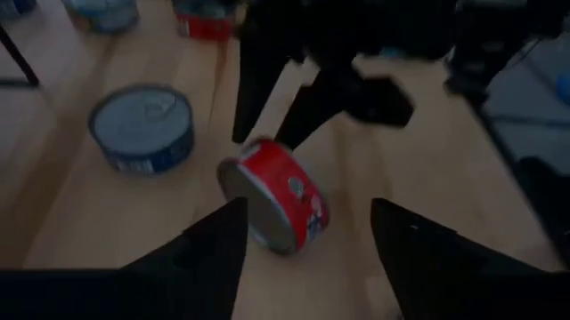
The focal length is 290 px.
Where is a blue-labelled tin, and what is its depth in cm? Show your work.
Position in the image: (141, 129)
Endpoints: (90, 129), (192, 129)
Span in pixels = 192 − 90 = 102 px
True span ≈ 8.1 cm
Depth = focal length × true span ÷ span in pixels = 290 × 8.1 ÷ 102 = 23.0 cm
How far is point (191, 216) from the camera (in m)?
0.237
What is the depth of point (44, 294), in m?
0.035
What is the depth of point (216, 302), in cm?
7.7
